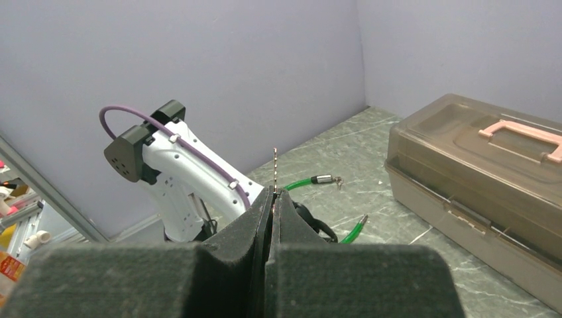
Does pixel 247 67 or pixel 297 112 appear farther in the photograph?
pixel 297 112

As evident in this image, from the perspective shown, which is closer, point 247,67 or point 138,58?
point 138,58

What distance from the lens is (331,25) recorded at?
91.0 cm

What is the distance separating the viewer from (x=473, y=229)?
495 millimetres

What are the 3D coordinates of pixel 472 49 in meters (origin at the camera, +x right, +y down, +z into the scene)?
(0.440, -0.255, 0.671)

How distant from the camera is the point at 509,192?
431 millimetres

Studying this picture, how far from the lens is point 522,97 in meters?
0.625

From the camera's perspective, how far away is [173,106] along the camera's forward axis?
39.4 cm

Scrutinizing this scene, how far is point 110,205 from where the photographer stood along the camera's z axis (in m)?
0.808

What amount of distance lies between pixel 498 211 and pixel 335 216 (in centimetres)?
34.6

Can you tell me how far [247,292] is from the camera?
5.7cm

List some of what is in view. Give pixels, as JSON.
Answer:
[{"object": "tiny silver key", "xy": [275, 169]}]

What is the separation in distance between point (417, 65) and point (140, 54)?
74.8 centimetres

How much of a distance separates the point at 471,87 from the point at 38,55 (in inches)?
39.28

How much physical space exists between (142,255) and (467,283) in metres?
0.639

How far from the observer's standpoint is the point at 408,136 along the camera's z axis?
0.569 metres

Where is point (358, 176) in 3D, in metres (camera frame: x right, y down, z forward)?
(0.204, 0.053, 0.809)
